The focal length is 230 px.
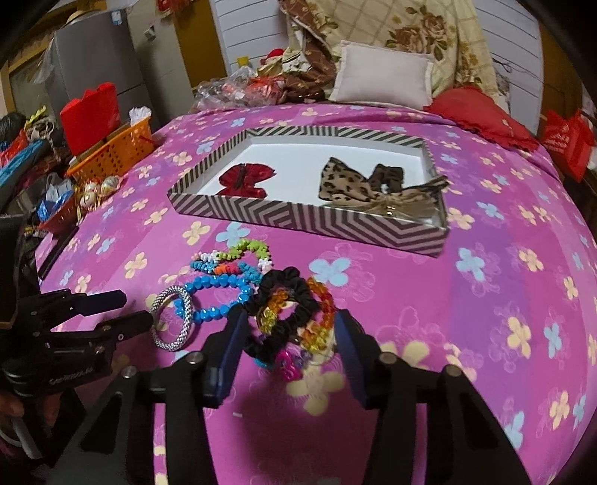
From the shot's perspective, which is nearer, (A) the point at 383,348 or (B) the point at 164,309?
(A) the point at 383,348

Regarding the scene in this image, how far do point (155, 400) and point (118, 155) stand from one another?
2.263 ft

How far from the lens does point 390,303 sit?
0.526 feet

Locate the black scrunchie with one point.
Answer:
(288, 310)

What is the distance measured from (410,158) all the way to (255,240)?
10.74 inches

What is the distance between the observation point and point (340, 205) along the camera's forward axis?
210 mm

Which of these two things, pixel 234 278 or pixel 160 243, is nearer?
pixel 234 278

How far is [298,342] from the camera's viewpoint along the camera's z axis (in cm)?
15.0

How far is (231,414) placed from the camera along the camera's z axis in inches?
4.82

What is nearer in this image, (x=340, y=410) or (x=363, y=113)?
(x=340, y=410)

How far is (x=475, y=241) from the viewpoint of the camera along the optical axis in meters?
0.181

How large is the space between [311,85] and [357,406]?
965 mm

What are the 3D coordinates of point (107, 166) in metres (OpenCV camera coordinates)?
(-0.500, -0.245, 0.448)

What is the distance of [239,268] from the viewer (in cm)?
19.8

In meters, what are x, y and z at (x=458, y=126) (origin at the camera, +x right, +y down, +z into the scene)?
(0.465, -0.351, 0.416)

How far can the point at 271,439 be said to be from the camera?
0.109 m

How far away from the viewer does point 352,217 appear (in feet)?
0.601

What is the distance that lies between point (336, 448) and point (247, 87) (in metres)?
1.122
